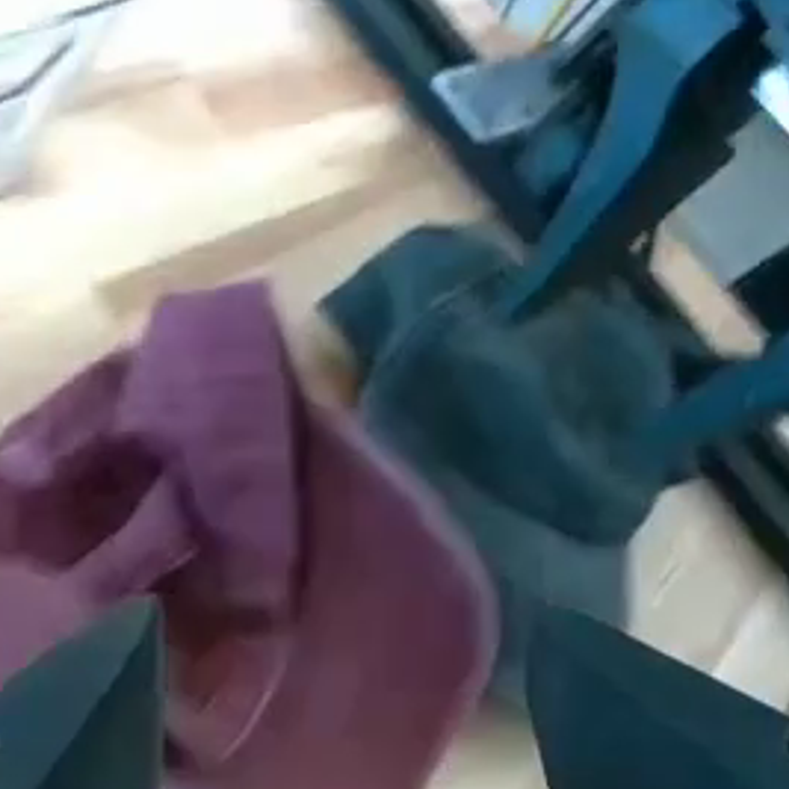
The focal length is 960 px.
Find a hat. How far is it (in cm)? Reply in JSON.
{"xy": [509, 406], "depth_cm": 38.9}
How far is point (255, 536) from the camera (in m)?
0.318
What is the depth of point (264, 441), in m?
0.317
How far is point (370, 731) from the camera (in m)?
0.339
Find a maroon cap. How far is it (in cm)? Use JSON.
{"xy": [187, 486], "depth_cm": 31.5}
